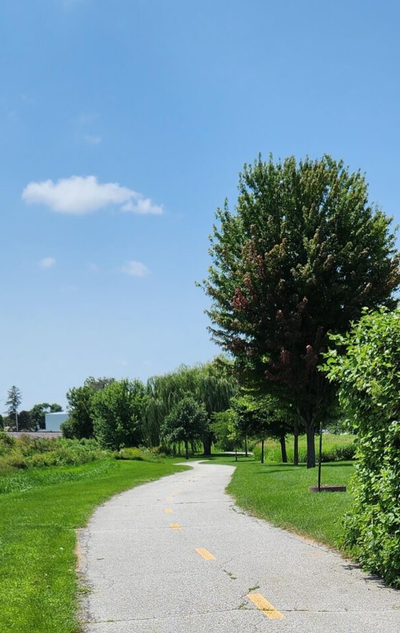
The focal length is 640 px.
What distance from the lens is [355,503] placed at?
7.90m

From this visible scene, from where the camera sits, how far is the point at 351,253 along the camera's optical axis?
22295mm

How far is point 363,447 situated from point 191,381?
57.2 m

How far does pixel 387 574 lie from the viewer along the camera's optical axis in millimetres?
7071

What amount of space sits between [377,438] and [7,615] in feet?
14.3

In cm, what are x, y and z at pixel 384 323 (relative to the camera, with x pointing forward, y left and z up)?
(727, -210, -8)

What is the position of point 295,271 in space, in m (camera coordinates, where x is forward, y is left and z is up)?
(21.74, -3.24, 1.52)

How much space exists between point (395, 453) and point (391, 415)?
0.42 metres

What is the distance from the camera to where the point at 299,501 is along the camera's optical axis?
48.0 feet

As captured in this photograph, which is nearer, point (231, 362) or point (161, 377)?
point (231, 362)

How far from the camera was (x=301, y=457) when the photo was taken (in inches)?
1875

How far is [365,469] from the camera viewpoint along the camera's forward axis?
7.72m

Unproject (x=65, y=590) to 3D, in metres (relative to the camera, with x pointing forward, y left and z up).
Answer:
(7.01, 1.51, -3.06)

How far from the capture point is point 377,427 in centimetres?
746

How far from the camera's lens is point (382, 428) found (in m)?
7.27

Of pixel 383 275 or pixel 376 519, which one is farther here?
pixel 383 275

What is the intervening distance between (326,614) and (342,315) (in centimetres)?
1734

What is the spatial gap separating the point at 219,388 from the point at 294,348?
1624 inches

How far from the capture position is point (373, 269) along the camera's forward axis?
23.3m

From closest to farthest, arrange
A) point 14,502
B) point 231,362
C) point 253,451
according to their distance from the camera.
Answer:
point 14,502 < point 231,362 < point 253,451

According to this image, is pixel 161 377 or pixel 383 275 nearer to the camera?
pixel 383 275

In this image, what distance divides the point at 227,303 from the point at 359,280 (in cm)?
498

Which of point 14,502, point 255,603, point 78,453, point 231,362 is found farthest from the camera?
point 78,453
